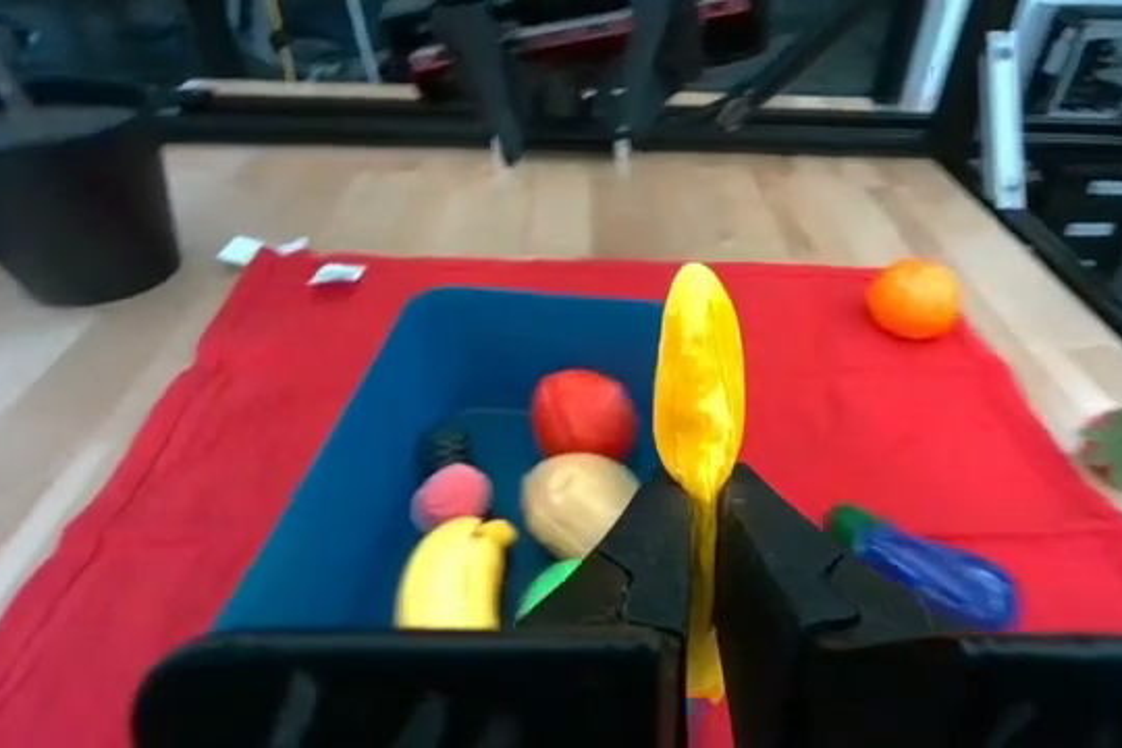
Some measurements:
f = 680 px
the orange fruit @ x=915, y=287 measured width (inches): 2.0
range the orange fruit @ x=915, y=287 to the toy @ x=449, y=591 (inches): 12.0
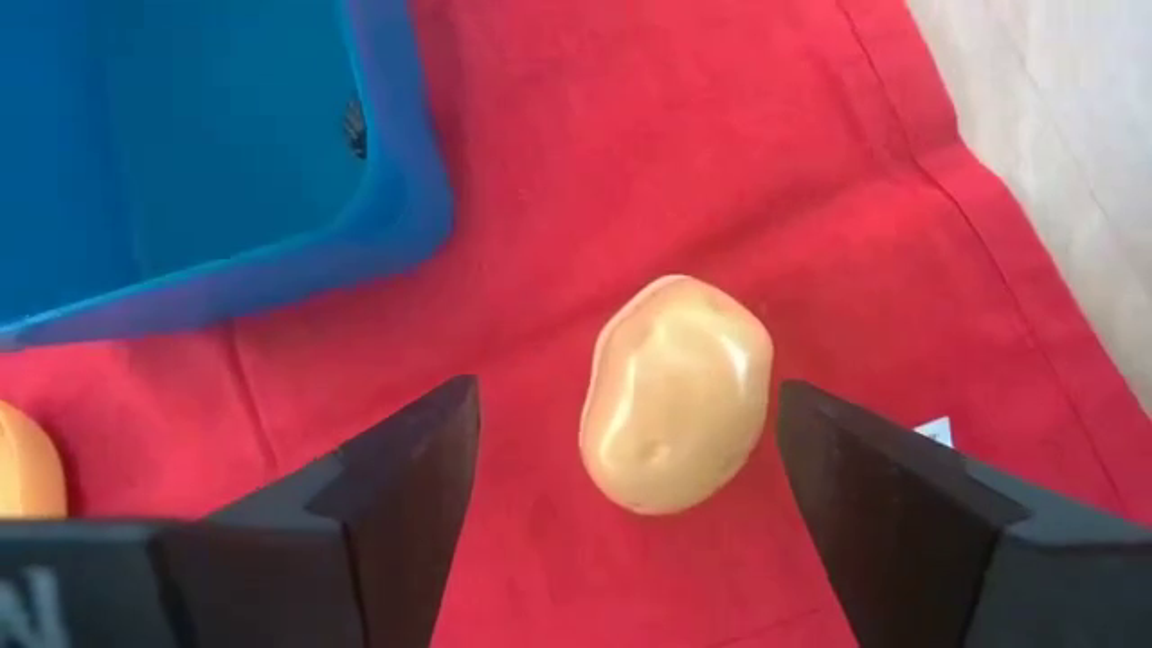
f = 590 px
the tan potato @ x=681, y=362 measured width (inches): 1.7
